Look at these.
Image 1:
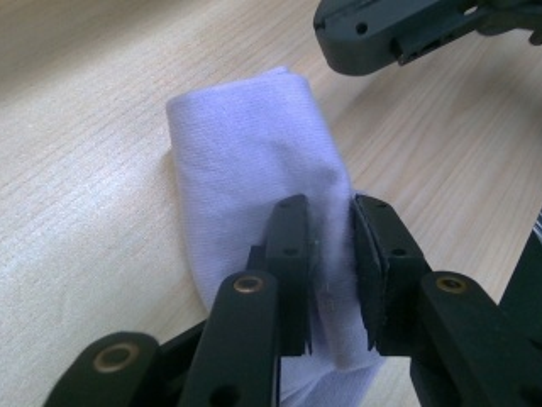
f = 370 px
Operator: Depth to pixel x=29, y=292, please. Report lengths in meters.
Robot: approx. 0.102 metres
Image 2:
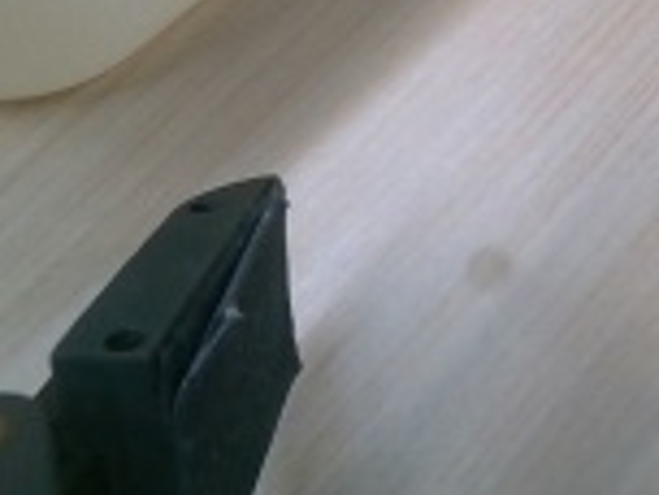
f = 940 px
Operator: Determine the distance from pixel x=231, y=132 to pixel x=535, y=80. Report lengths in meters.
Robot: approx. 0.045 metres
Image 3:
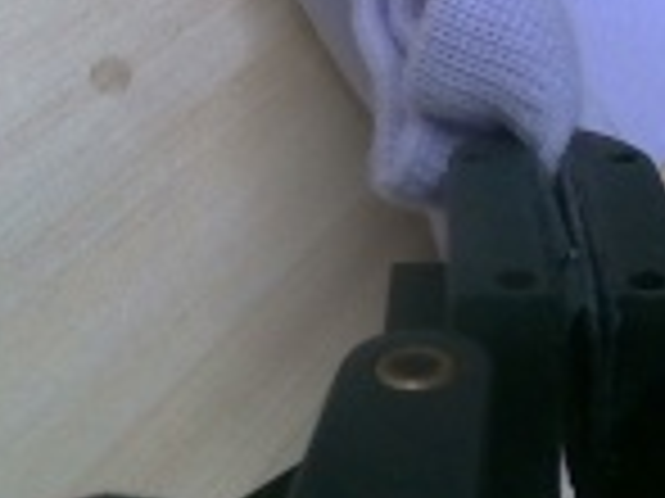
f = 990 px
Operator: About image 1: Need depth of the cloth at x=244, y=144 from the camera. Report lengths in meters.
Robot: approx. 0.091 metres
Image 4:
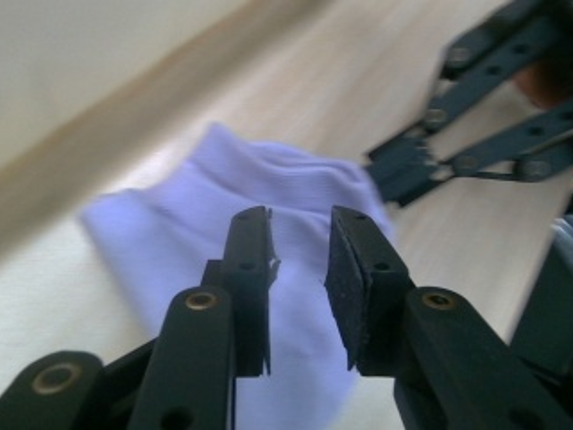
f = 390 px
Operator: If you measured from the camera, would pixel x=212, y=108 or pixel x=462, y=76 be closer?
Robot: pixel x=462, y=76
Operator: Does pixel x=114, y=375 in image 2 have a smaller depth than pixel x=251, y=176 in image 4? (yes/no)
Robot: yes
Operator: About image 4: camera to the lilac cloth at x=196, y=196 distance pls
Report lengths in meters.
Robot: approx. 0.147 metres
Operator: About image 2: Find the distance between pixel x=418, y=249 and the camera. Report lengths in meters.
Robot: approx. 0.131 metres
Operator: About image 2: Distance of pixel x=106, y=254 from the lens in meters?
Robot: approx. 0.134 metres
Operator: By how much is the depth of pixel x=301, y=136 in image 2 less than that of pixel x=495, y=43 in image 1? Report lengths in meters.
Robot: 0.062 metres
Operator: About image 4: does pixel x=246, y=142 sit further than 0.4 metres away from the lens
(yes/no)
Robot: no
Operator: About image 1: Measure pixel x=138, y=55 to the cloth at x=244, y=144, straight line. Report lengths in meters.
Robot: approx. 0.063 metres
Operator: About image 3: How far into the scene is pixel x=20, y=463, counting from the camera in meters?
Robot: approx. 0.149 metres
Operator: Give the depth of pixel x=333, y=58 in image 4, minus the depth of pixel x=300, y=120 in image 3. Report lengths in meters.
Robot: 0.027 metres
